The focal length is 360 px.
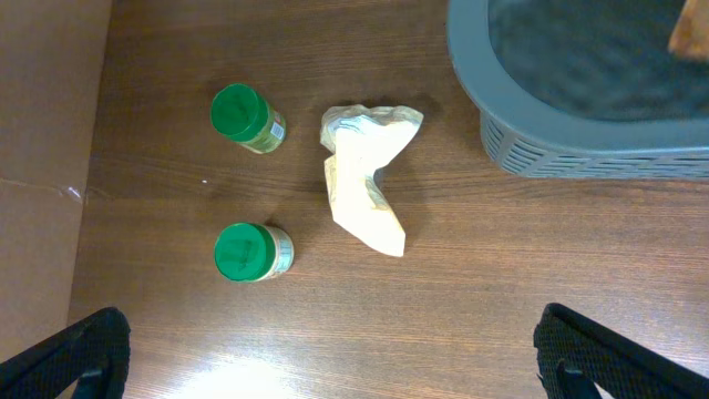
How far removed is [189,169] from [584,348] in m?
0.546

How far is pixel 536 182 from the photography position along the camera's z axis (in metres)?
0.417

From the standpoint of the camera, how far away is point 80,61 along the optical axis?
55.8 centimetres

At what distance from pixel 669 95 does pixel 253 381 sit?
58.7 cm

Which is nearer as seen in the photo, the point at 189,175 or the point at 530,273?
the point at 530,273

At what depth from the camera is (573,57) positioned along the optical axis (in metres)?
0.409

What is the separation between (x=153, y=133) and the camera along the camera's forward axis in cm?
55.4

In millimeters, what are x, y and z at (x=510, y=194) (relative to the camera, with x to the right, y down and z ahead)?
(181, -7, 422)

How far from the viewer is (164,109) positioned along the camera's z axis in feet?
1.823

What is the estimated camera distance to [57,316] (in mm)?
529

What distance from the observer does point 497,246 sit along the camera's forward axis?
1.369ft

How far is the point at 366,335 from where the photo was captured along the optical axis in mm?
437

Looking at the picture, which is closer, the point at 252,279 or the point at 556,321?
the point at 556,321

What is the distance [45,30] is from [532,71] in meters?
0.662

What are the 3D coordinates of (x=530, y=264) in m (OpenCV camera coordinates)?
(0.197, 0.072, 0.406)

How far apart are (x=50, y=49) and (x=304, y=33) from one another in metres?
0.367

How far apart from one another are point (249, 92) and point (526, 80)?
12.88 inches

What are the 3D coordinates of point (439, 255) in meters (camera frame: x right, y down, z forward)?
(0.099, 0.065, 0.431)

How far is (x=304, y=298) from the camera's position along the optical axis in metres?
0.461

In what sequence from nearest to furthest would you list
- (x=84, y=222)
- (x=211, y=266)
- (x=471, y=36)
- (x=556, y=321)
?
(x=556, y=321) < (x=471, y=36) < (x=211, y=266) < (x=84, y=222)

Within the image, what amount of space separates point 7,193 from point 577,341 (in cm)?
63.6

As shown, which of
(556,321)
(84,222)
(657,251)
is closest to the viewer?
(556,321)
